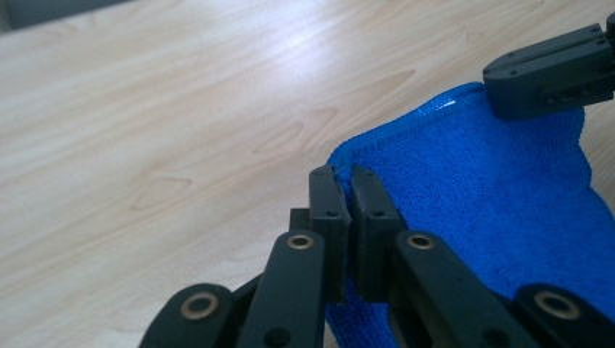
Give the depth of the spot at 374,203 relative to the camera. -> 0.083 meters
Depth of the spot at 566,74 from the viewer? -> 0.119 meters
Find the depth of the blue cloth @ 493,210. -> 0.146 meters
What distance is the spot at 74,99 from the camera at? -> 0.198 meters
